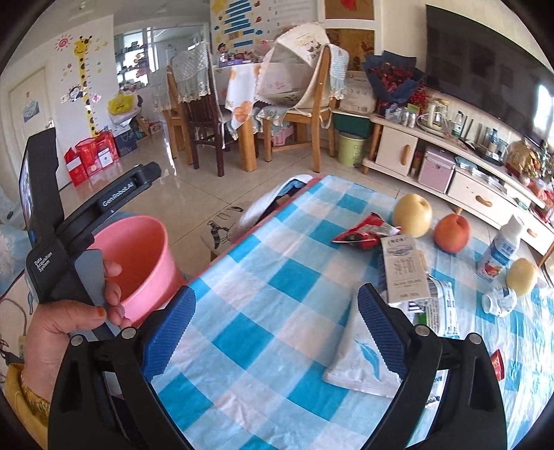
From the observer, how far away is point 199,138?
1510 mm

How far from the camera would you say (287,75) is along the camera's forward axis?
1.133m

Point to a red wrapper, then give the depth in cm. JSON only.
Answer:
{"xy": [364, 232], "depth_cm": 32.2}

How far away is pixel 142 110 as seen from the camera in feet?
7.982

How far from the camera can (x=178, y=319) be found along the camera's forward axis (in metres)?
0.089

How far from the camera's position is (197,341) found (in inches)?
8.83

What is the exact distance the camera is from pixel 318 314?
25.4cm

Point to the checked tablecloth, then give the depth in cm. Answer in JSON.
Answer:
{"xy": [277, 277], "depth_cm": 30.0}

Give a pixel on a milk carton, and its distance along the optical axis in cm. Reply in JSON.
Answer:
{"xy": [403, 270], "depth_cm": 24.0}

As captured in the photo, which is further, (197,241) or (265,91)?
(265,91)

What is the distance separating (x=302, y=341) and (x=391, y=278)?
5.33 inches

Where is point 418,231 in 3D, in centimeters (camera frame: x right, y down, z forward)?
(24.7, 0.3, 31.9)

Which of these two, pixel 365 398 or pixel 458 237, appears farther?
pixel 458 237

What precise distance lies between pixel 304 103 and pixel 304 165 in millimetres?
490

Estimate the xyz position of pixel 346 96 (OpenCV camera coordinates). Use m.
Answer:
(0.499, -0.970, 1.286)

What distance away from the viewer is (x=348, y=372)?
0.593 ft

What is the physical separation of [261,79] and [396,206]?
3.931 ft

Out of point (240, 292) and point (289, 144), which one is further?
point (289, 144)

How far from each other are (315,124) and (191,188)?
939 millimetres

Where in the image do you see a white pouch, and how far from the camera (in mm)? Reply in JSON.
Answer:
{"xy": [360, 363], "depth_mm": 182}

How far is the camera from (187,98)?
108.0 cm
